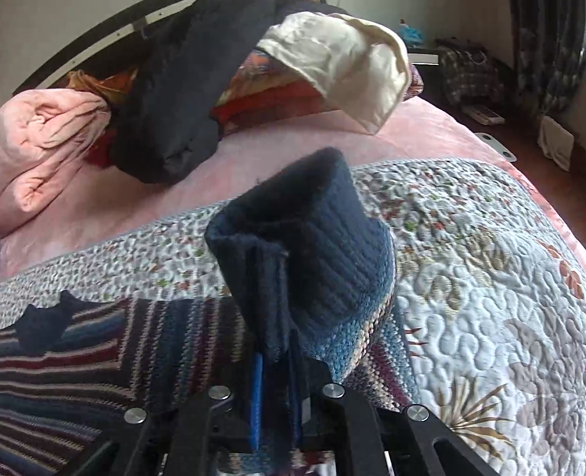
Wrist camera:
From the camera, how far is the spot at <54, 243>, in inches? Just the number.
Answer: 17.2
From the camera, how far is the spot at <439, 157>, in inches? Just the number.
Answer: 14.8
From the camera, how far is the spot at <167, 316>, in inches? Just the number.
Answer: 9.9
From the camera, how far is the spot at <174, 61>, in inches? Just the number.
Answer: 13.6
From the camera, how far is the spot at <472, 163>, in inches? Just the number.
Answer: 14.3
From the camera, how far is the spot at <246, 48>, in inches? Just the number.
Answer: 15.1
